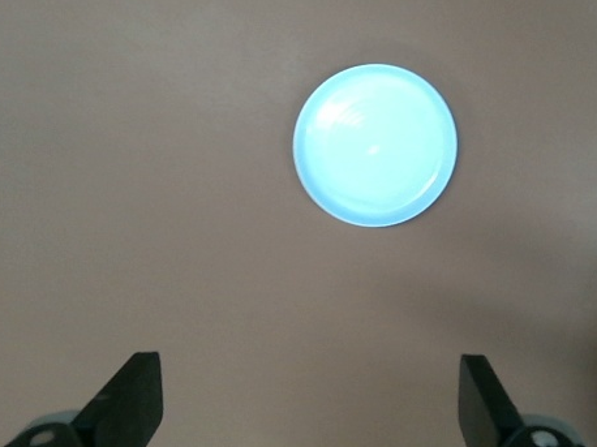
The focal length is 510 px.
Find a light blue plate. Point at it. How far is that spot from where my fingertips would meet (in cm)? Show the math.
Where the fingertips would meet: pixel (310, 382), depth ≈ 16.4 cm
Light blue plate: pixel (377, 130), depth ≈ 59.4 cm
Ahead = object depth − fingertip depth = 59.4 − 16.4 = 43.0 cm
Right of the fingertips ≈ 5.2 cm
Down from the fingertips ≈ -13.4 cm
Straight-line distance = √(ahead² + right² + down²) = √(43.0² + 5.2² + (-13.4)²) = 45.3 cm
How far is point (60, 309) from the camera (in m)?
0.652
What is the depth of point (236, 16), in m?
0.604
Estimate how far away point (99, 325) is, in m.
0.648
